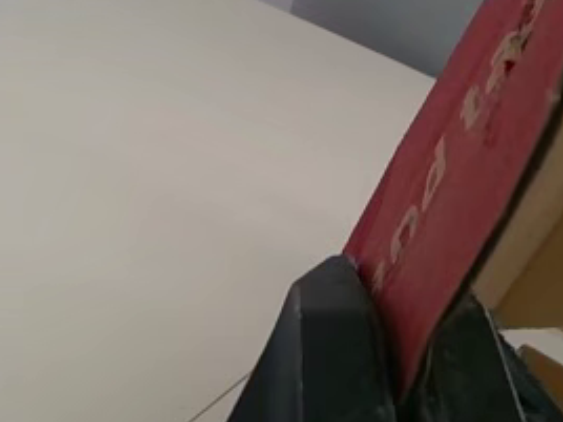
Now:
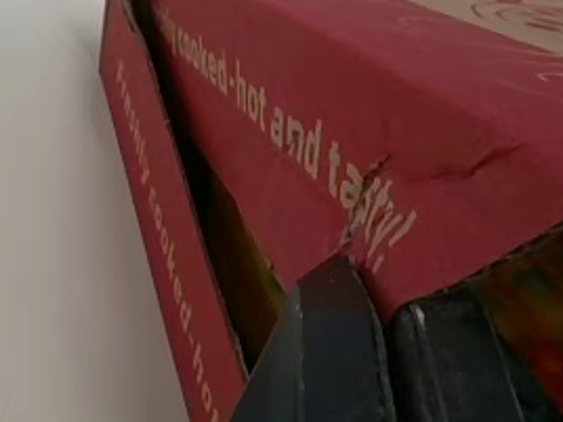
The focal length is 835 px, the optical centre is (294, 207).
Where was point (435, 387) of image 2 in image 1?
on the gripper
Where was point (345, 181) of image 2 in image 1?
moved
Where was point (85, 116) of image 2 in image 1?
out of view
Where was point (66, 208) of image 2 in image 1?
out of view
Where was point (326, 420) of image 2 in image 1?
on the gripper
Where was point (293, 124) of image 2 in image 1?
out of view
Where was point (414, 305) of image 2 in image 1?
on the gripper
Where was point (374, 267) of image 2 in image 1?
on the gripper
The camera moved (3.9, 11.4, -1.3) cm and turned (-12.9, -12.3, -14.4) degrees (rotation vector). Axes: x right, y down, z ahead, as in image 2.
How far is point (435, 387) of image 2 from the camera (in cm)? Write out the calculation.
In image 1: it moves with the camera, so can't triangulate
Estimated depth: about 6.7 cm
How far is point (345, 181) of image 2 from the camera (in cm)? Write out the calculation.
In image 1: it moved, so can't triangulate
Estimated depth: about 10.5 cm
